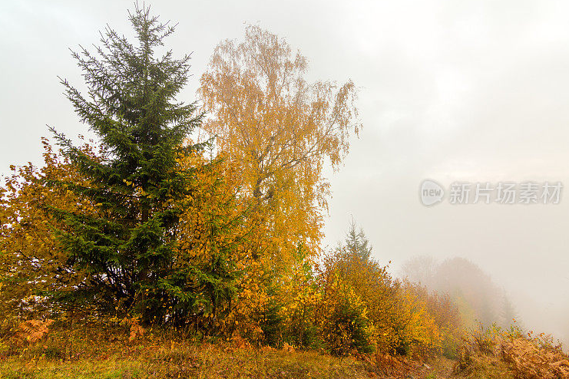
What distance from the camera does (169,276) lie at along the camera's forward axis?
24.4 feet

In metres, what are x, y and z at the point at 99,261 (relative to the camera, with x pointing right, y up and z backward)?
(-4.96, -1.93, -7.35)

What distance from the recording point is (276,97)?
50.7 feet

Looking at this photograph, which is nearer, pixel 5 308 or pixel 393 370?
pixel 5 308

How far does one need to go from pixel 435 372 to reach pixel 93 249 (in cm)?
1657

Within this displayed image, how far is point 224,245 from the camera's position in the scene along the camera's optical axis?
8.05 metres

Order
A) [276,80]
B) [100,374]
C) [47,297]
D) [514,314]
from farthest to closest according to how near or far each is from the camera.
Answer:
[514,314], [276,80], [47,297], [100,374]

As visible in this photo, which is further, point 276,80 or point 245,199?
point 276,80

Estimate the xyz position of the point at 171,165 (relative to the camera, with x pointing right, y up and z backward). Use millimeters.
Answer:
(-3442, 737, -8395)

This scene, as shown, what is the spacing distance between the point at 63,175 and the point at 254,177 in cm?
689

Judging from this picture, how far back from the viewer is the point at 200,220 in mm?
7954

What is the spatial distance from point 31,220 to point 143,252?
323 centimetres

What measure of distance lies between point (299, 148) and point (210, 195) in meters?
7.32

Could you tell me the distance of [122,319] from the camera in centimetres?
745

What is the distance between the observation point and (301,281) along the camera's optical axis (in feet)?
32.2

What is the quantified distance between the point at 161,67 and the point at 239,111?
5471 millimetres

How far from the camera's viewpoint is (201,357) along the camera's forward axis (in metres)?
6.66

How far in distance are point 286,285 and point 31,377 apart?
21.4 feet

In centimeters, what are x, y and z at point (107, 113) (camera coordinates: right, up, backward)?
(-578, 246, -899)

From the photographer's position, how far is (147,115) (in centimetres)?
866

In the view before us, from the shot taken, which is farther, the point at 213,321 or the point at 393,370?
the point at 393,370

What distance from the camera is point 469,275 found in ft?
245

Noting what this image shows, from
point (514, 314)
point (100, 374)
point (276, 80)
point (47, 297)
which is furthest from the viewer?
point (514, 314)
